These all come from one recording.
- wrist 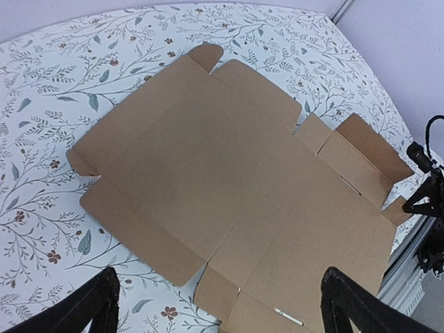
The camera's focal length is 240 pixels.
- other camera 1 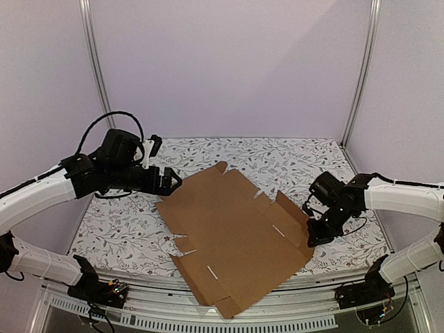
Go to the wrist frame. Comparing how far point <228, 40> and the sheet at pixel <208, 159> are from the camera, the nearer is the sheet at pixel <208, 159>.
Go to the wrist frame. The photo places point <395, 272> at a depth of 0.36m.
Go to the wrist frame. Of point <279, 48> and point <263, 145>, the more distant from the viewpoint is point <279, 48>.
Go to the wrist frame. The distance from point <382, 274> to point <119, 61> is 0.62m.
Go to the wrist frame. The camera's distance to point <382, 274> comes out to 0.34m.
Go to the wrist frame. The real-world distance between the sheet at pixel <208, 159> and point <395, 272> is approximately 0.44m.
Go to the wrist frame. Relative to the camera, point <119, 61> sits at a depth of 0.37m.
